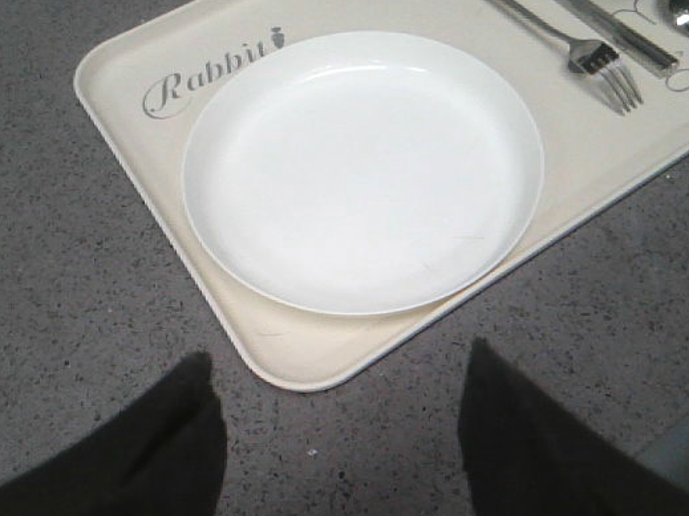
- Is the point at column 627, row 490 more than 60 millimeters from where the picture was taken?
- yes
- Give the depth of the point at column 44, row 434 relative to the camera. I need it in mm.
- 291 millimeters
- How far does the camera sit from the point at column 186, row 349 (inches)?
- 12.1 inches
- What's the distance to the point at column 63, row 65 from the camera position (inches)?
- 16.4 inches
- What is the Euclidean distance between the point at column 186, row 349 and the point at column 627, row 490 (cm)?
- 25.6 centimeters
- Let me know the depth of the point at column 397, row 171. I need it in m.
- 0.349 meters
